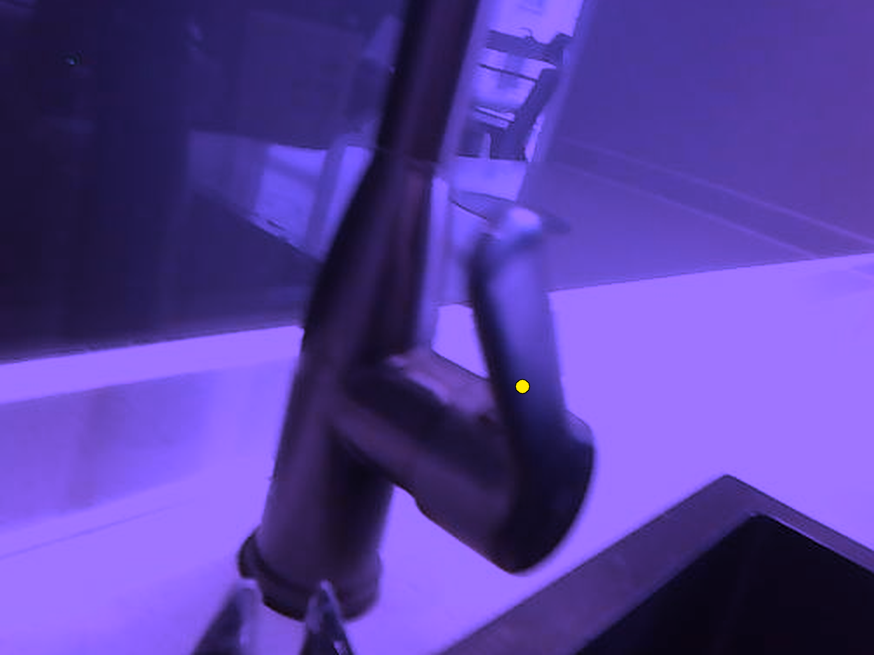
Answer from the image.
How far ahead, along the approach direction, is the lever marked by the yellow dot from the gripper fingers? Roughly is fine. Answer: 7 cm.
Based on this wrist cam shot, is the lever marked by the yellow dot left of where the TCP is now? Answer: Nope.
